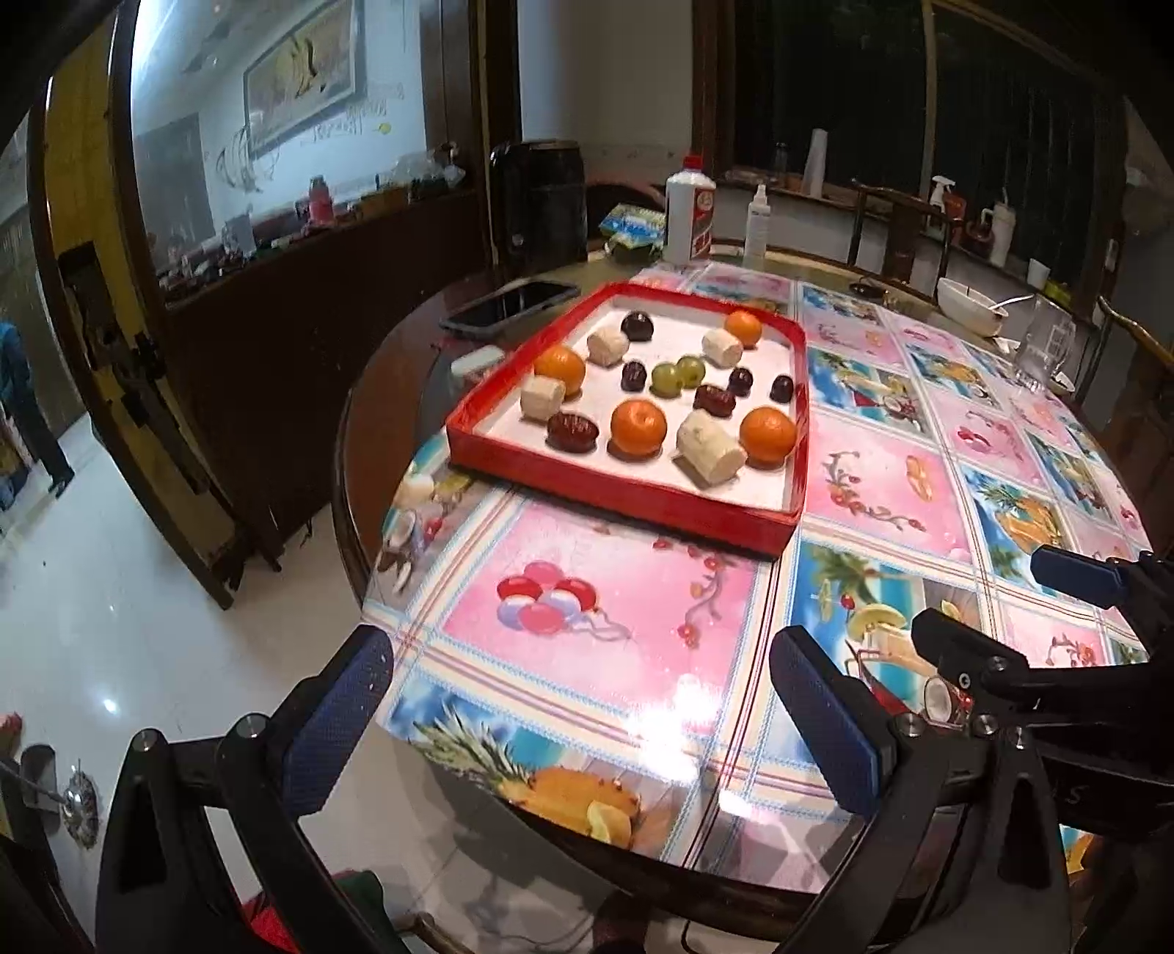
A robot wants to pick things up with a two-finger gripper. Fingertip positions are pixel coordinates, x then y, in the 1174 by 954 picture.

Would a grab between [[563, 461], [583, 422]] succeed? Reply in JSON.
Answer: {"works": true}

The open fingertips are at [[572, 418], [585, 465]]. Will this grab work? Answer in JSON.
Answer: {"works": true}

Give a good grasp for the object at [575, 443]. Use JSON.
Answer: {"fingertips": [[560, 474], [595, 414]]}

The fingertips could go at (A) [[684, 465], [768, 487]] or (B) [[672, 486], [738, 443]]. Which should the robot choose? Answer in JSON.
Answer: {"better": "B", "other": "finger_hits_object"}

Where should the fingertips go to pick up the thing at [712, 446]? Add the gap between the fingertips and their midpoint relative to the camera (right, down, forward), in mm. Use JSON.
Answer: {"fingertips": [[695, 494], [753, 459]], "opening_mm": 50, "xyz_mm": [81, -11, 247]}

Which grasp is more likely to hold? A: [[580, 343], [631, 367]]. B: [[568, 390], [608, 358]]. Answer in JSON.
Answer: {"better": "A", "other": "finger_hits_object"}

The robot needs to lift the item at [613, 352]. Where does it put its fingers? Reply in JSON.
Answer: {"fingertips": [[575, 353], [640, 353]]}

